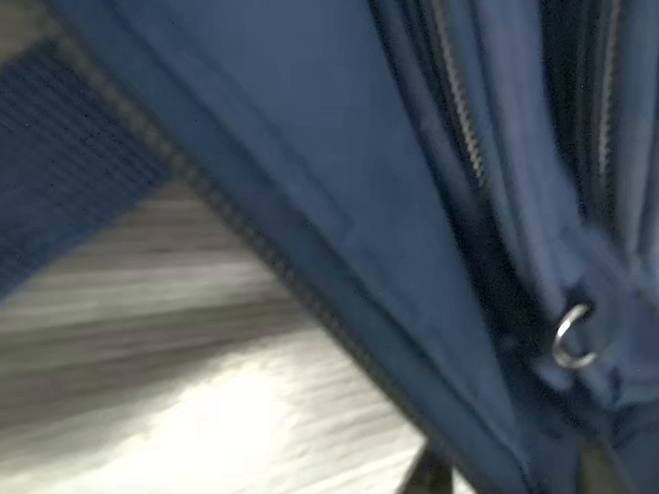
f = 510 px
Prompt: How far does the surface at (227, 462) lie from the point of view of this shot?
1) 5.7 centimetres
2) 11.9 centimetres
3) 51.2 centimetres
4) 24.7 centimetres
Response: 2

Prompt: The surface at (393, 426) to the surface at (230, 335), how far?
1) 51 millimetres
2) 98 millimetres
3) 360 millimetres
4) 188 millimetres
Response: 1

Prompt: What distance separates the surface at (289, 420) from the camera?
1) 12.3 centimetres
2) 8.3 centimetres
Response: 1

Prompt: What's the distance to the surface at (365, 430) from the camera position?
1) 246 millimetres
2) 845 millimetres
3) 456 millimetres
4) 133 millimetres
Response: 4

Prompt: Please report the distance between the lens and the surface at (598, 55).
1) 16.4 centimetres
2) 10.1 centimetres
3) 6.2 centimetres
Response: 3

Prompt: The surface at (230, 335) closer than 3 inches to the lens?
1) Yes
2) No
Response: 2

